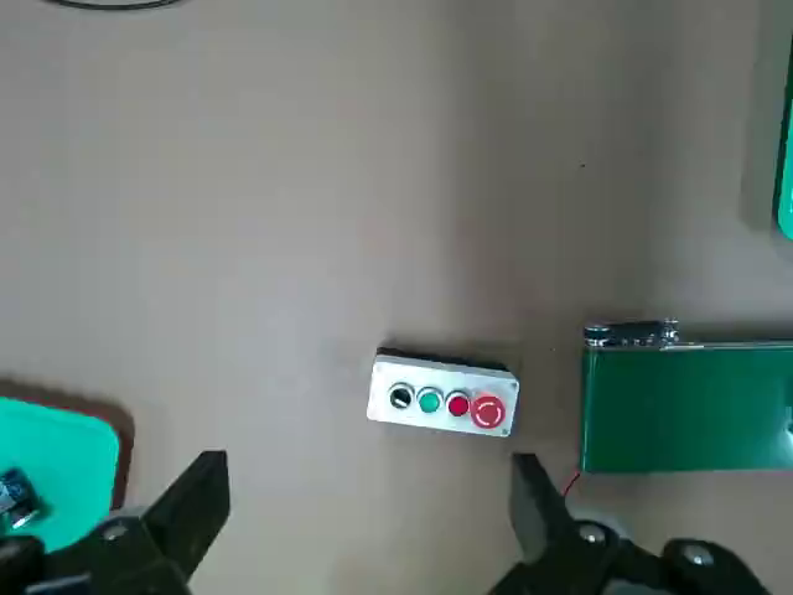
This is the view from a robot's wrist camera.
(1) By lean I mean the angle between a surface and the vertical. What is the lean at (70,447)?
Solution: 88 degrees.
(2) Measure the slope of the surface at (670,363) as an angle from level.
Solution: 0 degrees.
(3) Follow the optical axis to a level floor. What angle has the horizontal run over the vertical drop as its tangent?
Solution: 8 degrees.
